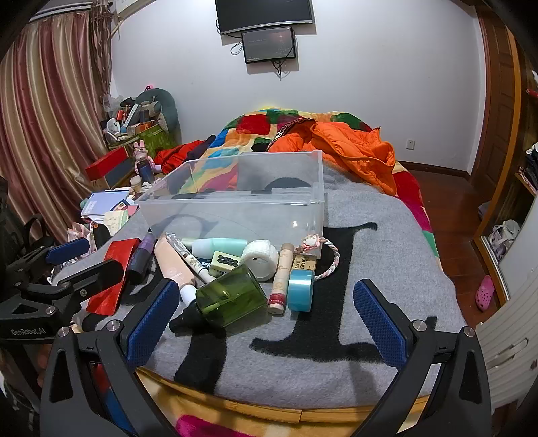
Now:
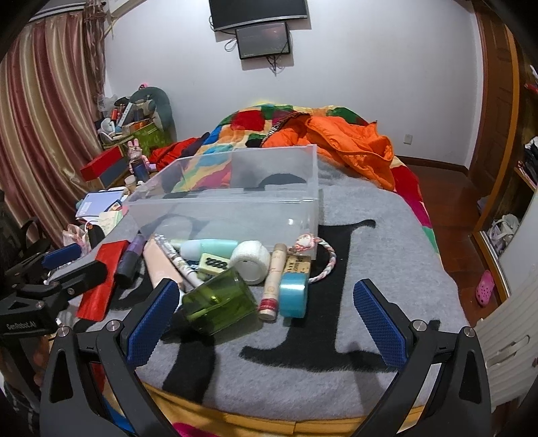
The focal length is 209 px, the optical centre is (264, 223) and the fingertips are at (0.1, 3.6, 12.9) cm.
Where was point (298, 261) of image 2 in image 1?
[304, 259]
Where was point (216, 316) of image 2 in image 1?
[226, 310]
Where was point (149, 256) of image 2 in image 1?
[160, 254]
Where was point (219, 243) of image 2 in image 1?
[230, 242]
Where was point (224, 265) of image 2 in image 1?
[235, 262]
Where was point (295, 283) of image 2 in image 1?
[301, 279]
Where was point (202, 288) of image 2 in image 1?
[213, 284]
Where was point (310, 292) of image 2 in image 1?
[315, 289]
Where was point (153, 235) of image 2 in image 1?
[164, 234]
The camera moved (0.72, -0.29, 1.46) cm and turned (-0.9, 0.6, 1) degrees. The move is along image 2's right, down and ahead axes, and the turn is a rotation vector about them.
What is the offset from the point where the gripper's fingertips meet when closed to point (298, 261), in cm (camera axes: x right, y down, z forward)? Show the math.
Same point in image 1: (304, 259)
Lens distortion: small
Corrected for the turn = (304, 259) rotated by (0.9, -0.6, -1) degrees = (302, 255)
Parallax in y = 255 − 261 = -6 px, too small to triangulate
Depth by eye ≈ 20.8 cm
Right of the camera = (x − centre x) × depth / focal length = (298 − 264) × 20.8 / 209 = 3.4 cm
Down from the camera = (y − centre y) × depth / focal length = (261 − 223) × 20.8 / 209 = 3.8 cm
Offset = (right, down, depth) − fingertips = (3.4, 3.8, 20.8) − (0.1, 3.6, 12.9) = (3.3, 0.2, 7.9) cm
Between the fingers? no
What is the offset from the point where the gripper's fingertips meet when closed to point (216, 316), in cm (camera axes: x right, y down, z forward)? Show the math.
Same point in image 1: (226, 310)
Lens distortion: too large to triangulate
Depth by eye ≈ 14.2 cm
Right of the camera ≈ -3.6 cm
Down from the camera ≈ 7.0 cm
Offset = (right, down, depth) − fingertips = (-3.6, 7.0, 14.2) − (0.1, 3.6, 12.9) = (-3.7, 3.4, 1.3) cm
Between the fingers? no
